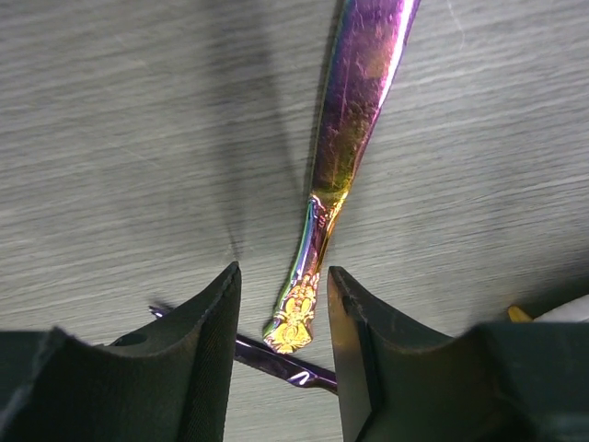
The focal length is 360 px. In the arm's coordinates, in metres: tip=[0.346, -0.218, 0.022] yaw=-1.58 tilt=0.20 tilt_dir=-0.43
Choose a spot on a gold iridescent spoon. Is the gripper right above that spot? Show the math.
Gold iridescent spoon: pixel (373, 29)
Where the gripper would land: (286, 257)
Error right in the picture: about 0.023 m
Error up in the picture: about 0.088 m
Picture right, in the arm's axes = (cos(yaw), sin(yaw)) = (cos(-1.58), sin(-1.58)) = (-0.009, -1.000)
Picture up, in the arm's axes = (-sin(yaw), cos(yaw)) = (1.000, -0.009)
Move = error right * picture right + error up * picture up = 0.023 * (-0.009, -1.000) + 0.088 * (1.000, -0.009) = (0.088, -0.024) m
Goal = tip + move = (0.346, -0.218) + (0.088, -0.024) = (0.434, -0.242) m
Distance to move = sqrt(0.088^2 + (-0.024)^2) = 0.091 m
Lined up (within 0.02 m)? 0.091 >= 0.02, so no
